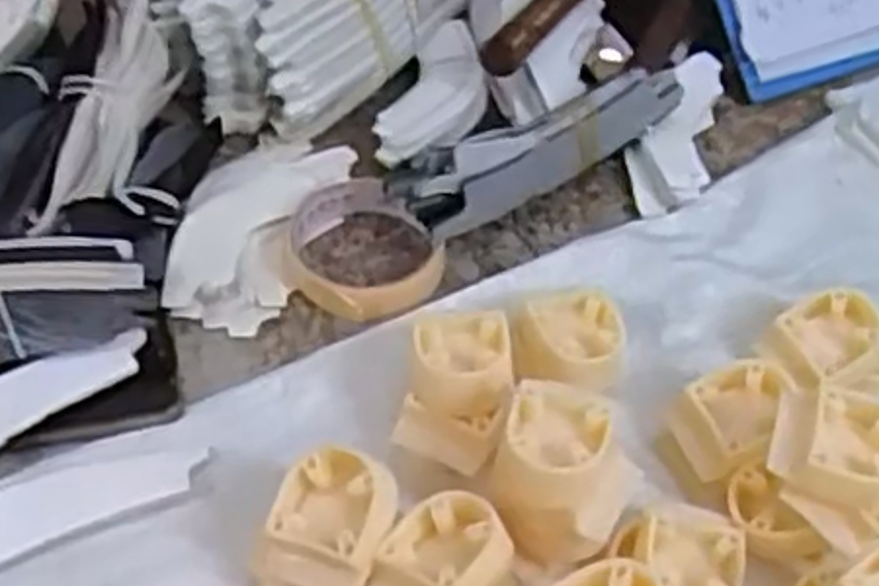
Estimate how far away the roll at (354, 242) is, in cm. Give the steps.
Opposite edges: (283, 251), (444, 251)
Actual span ≈ 8.9 cm
Span in pixels = 444 - 283 = 161 px
Focal length ≈ 1180 px
Distance = focal length * actual span / span in pixels = 1180 * 8.9 / 161 = 65.2 cm
